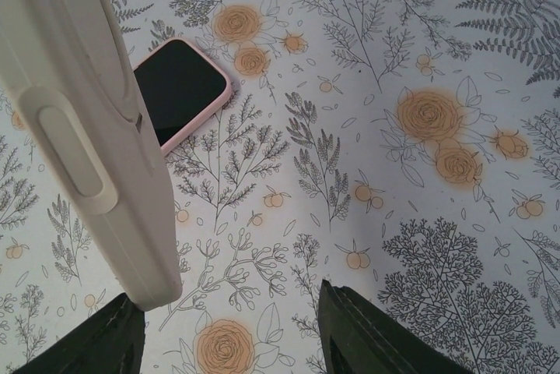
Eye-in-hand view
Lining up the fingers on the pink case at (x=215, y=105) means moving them 2 centimetres to the left and 2 centimetres up.
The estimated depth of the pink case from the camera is 26 centimetres.
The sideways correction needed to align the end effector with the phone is 4 centimetres to the left.
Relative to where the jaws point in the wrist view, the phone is 3 centimetres up.
